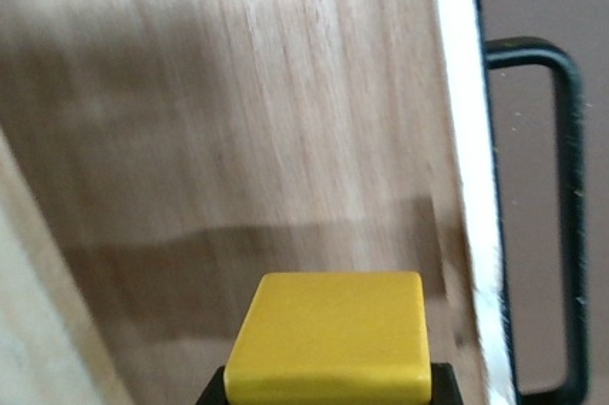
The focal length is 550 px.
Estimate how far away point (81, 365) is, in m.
0.17
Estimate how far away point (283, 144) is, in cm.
20.6
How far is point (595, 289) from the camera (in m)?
0.40
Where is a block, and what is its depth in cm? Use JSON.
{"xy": [327, 371], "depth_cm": 13.7}
